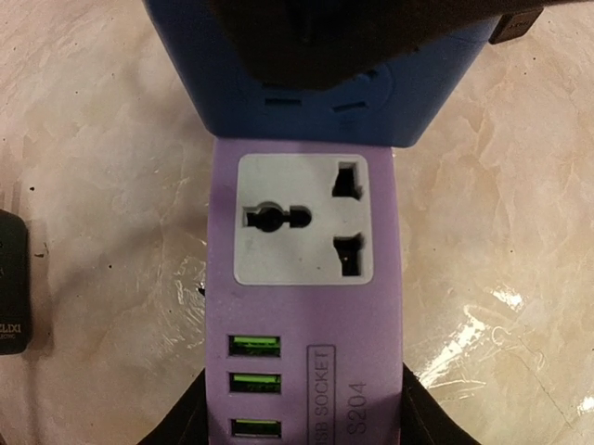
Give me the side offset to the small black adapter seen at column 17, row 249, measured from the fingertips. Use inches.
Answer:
I'd say 4.5in to the left.
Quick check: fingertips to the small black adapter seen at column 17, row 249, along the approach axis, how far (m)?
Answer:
It's 0.022m.
